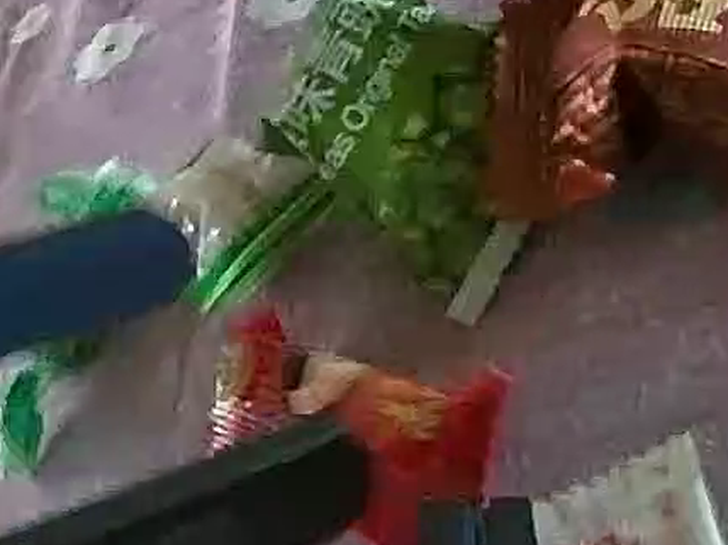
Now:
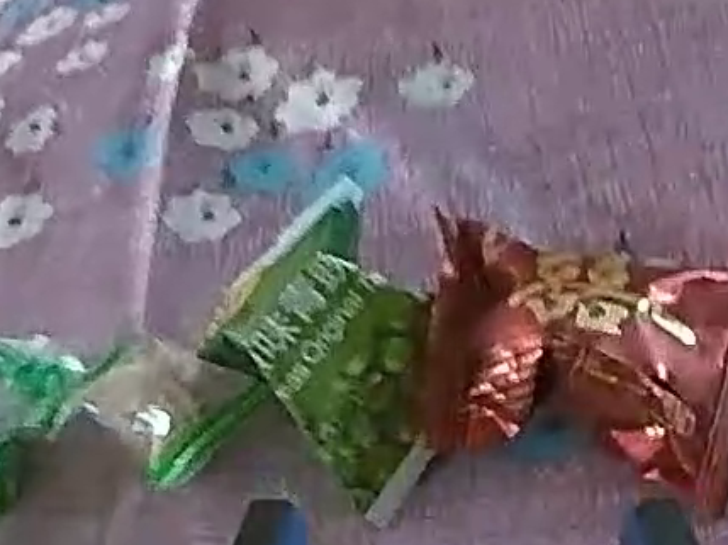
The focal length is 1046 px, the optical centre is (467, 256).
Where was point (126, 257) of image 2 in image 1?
[209, 60]
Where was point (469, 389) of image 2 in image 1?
[551, 136]
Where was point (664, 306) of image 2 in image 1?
out of view
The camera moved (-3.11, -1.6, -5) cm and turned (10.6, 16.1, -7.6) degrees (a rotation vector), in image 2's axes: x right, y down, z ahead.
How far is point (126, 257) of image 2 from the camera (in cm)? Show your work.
Same point in image 1: (209, 60)
Lens distortion: too large to triangulate
Depth ≈ 27.0 cm
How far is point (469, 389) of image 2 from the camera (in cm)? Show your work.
Same point in image 1: (551, 136)
Lens distortion: small
Without the rotation = (551, 136) rotated by (-10.6, -16.1, 7.6) degrees = (257, 323)
Disparity in x = 257 - 469 = -212 px
Pixels from centre = 257 - 467 = -210 px
Depth = (focal length · move right - pixels from centre · move ahead) / disparity = (1046 · (-3.11) - (-210) · (-5)) / (-212) = (-3253.06 - 1050) / (-212) = -4303.06 / (-212) = 20.3 cm
